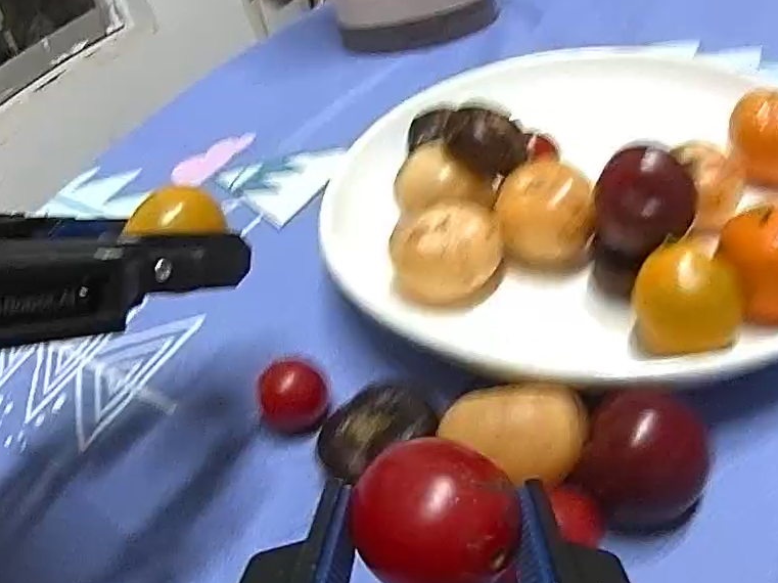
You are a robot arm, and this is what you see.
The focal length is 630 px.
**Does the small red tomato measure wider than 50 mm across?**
no

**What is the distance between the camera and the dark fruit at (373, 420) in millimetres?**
203 mm

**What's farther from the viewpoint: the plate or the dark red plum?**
the plate

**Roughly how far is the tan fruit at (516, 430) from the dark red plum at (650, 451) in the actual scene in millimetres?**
38 mm

